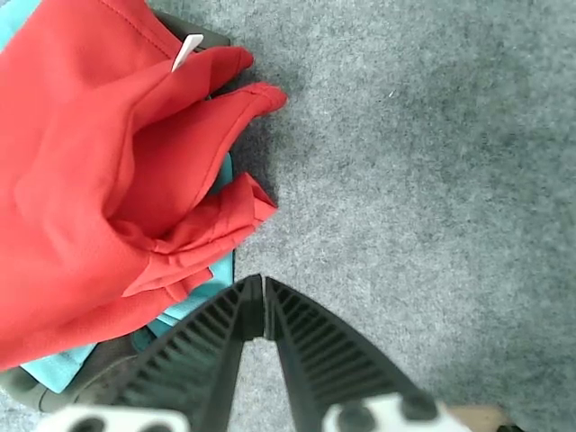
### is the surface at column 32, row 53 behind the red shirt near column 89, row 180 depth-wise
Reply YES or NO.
YES

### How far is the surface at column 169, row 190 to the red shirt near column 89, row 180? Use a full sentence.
Taking depth into account, the surface at column 169, row 190 and the red shirt near column 89, row 180 are 3.4 centimeters apart.

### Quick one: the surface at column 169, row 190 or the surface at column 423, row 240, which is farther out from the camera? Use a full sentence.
Between the surface at column 423, row 240 and the surface at column 169, row 190, the more distant from the lens is the surface at column 423, row 240.

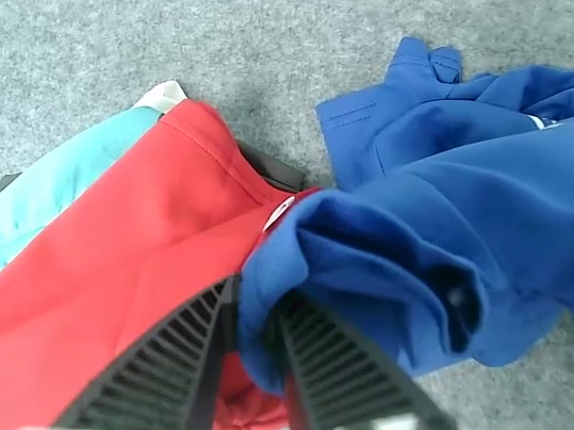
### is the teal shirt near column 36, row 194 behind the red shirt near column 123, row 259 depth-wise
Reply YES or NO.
YES

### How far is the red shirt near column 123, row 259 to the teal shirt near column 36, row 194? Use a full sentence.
Taking depth into account, the red shirt near column 123, row 259 and the teal shirt near column 36, row 194 are 8.0 centimeters apart.

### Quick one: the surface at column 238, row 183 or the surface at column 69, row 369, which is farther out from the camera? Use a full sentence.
Between the surface at column 69, row 369 and the surface at column 238, row 183, the more distant from the lens is the surface at column 238, row 183.

